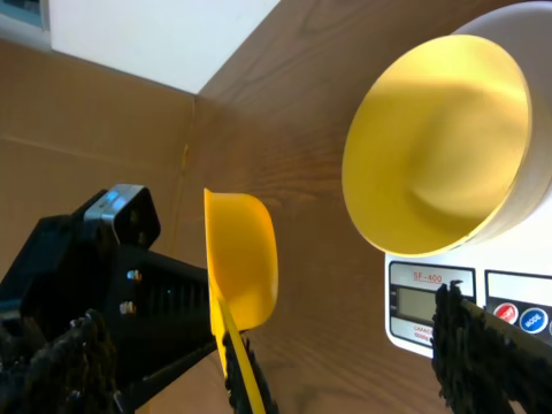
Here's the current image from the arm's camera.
the scale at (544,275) left-right relation to gripper:
Right
the scale forward separation from the gripper tips along the gripper's axis:
8.8 cm
